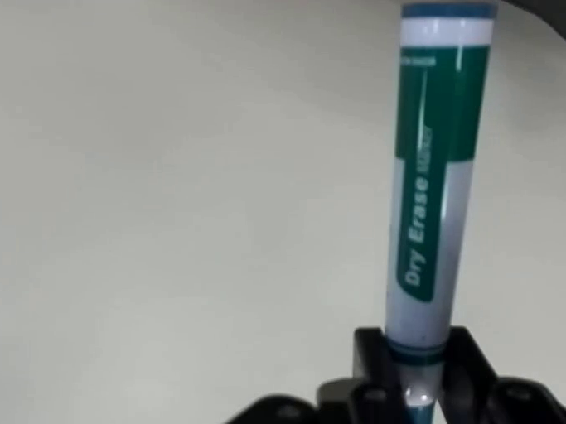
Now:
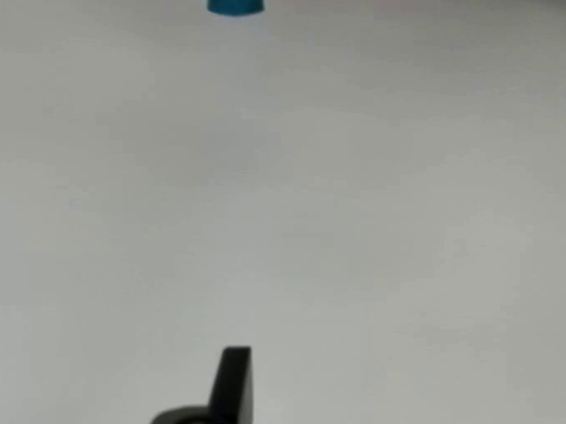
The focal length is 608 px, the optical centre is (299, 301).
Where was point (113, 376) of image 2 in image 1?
[65, 315]
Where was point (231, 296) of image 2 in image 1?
[182, 253]
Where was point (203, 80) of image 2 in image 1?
[175, 58]
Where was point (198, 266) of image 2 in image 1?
[154, 222]
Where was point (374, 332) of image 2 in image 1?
[305, 298]
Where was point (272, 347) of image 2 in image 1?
[215, 302]
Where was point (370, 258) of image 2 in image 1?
[307, 234]
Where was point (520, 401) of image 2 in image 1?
hidden
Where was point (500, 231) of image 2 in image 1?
hidden
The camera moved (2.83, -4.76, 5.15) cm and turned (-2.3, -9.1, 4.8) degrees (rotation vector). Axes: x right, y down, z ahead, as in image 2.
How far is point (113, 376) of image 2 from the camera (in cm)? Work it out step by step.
Same point in image 1: (65, 315)
Lens distortion: small
Corrected for the turn = (65, 315) rotated by (2.3, 9.1, -4.8) degrees = (171, 305)
Disparity in y = 305 − 376 = -71 px
Pixels from centre = 305 − 301 = 4 px
Depth = (focal length × move down − pixels from centre × move ahead) ÷ disparity = (608 × (-4.76) − 4 × 5.15) ÷ (-71) = (-2894.08 − 20.6) ÷ (-71) = -2914.68 ÷ (-71) = 41.1 cm
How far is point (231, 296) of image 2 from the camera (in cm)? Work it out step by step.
Same point in image 1: (182, 253)
Lens distortion: small
Corrected for the turn = (182, 253) rotated by (2.3, 9.1, -4.8) degrees = (275, 235)
Disparity in y = 235 − 296 = -61 px
Pixels from centre = 235 − 301 = -66 px
Depth = (focal length × move down − pixels from centre × move ahead) ÷ disparity = (608 × (-4.76) − (-66) × 5.15) ÷ (-61) = (-2894.08 − (-339.9)) ÷ (-61) = -2554.18 ÷ (-61) = 41.9 cm
